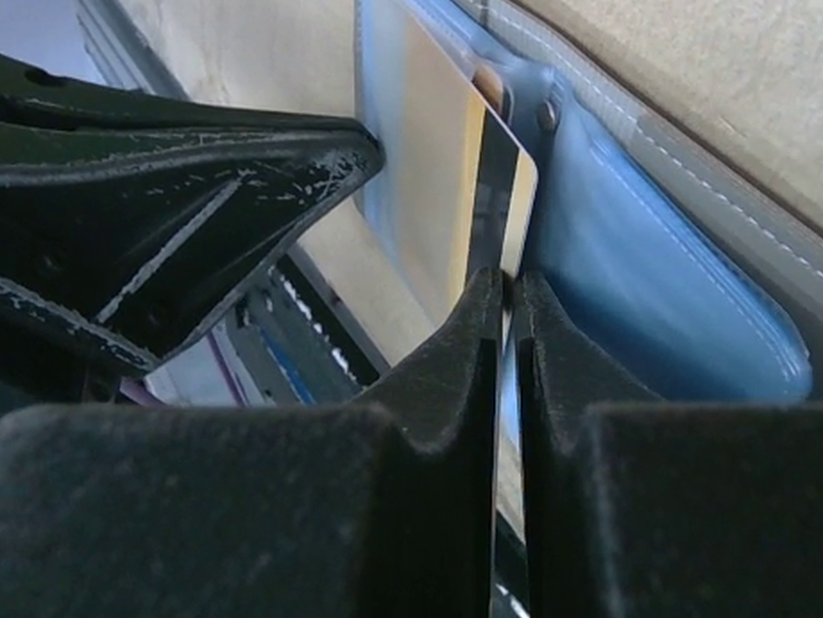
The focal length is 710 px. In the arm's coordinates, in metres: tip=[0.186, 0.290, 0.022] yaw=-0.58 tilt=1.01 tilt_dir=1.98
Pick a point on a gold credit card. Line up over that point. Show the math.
Gold credit card: pixel (464, 183)
Going straight down, the gripper lands at: (556, 263)
Offset right in the picture: about -0.021 m
Offset up in the picture: about 0.015 m
Picture right, in the arm's axes = (cos(yaw), sin(yaw)) = (cos(-0.58), sin(-0.58)) = (0.836, -0.548)
Picture up, in the arm's axes = (-sin(yaw), cos(yaw)) = (0.548, 0.836)
Move = offset right * picture right + offset up * picture up = -0.021 * (0.836, -0.548) + 0.015 * (0.548, 0.836) = (-0.009, 0.024) m
Target = tip + move = (0.186, 0.290) + (-0.009, 0.024) = (0.177, 0.314) m
Length of the move = sqrt((-0.009)^2 + 0.024^2) = 0.026 m
Lined up before moving (within 0.02 m)? 0.026 >= 0.02, so no
